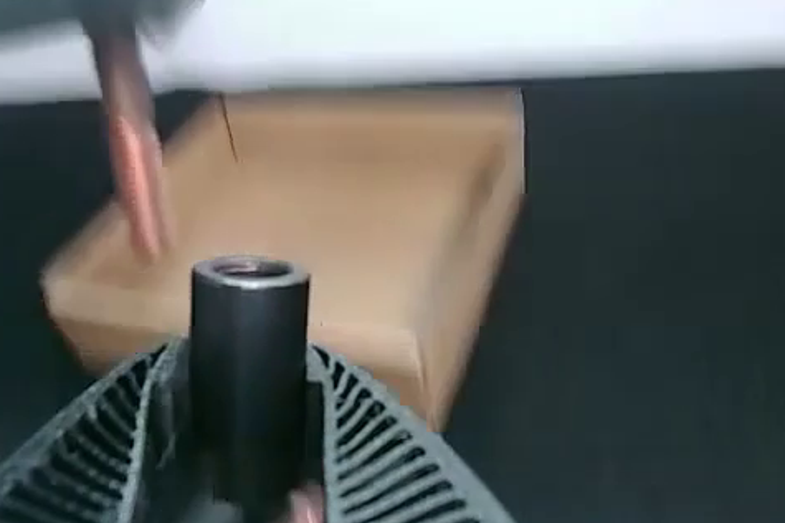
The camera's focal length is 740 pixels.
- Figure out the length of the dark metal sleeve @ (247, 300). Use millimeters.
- 42 millimeters
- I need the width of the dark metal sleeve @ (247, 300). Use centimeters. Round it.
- 2 centimeters
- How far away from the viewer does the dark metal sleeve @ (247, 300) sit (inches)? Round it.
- 5 inches
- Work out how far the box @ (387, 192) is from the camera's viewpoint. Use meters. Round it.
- 0.39 meters
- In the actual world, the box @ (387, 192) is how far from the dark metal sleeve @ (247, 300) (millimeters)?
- 282 millimeters
